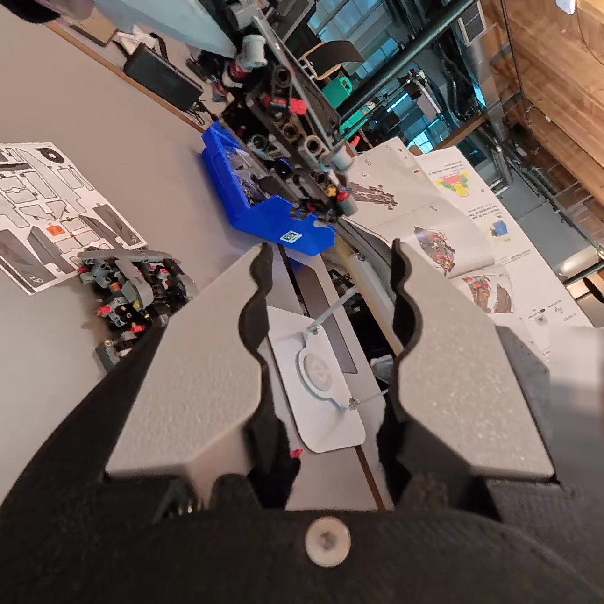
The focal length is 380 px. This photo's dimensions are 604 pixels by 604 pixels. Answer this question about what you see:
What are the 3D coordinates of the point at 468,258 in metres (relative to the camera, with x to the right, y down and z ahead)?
(0.232, -0.061, 0.502)

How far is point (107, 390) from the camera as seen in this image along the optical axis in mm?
79

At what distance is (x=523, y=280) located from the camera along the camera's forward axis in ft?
1.776

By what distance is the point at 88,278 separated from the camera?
37.2 cm

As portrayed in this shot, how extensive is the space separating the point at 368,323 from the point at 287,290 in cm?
53.0

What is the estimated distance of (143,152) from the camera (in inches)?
22.54

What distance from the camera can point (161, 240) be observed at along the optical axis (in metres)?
0.493

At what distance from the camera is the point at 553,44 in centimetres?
439.5

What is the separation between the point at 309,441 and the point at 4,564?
461 millimetres

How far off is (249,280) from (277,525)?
0.224ft

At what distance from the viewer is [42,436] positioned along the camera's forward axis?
284mm

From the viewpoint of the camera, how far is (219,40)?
0.433 feet

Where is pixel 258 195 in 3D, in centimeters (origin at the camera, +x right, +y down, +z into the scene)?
(-7.9, -19.9, 69.7)

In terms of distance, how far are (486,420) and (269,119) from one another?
0.123 metres

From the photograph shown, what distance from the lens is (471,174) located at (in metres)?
0.615

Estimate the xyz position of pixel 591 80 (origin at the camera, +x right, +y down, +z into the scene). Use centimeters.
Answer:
(344.5, -263.7, 406.0)
